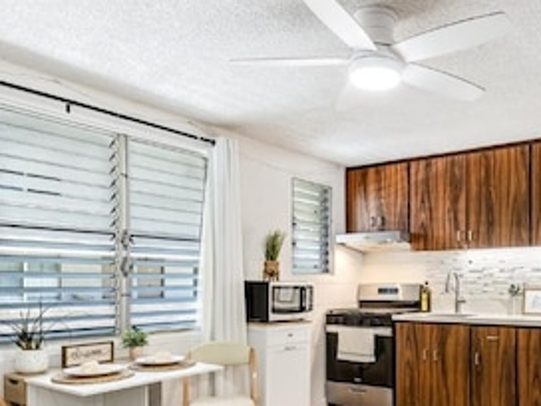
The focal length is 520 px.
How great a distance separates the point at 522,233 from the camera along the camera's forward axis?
4185 millimetres

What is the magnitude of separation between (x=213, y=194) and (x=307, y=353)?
1530mm

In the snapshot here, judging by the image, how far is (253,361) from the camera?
3.70 meters

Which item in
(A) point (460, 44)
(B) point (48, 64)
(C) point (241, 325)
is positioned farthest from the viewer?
(C) point (241, 325)

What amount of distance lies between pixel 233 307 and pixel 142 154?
129cm

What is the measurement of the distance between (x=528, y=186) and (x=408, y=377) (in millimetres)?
2023

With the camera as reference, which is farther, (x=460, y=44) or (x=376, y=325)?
(x=376, y=325)

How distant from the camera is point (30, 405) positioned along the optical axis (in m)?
3.03

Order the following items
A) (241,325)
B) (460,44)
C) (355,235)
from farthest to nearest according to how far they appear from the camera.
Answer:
(355,235), (241,325), (460,44)

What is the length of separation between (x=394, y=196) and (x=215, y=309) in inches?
85.8

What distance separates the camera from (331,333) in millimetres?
5045

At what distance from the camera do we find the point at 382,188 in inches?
210

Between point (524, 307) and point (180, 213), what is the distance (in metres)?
3.05

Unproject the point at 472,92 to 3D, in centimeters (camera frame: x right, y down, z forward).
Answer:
(102, -56, 257)

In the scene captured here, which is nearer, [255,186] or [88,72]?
[88,72]

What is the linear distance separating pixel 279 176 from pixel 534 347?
272cm

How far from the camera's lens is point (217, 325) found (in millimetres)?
4112

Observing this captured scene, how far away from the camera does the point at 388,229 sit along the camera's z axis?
5.22 metres

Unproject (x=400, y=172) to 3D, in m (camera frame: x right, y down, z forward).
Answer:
(1.33, -0.31, 5.22)

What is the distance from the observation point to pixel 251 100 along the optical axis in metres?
3.79

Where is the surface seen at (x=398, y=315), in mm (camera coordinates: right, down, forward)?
(1200, 1053, 4682)

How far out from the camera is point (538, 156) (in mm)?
4183

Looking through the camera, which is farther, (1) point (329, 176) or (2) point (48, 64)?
(1) point (329, 176)
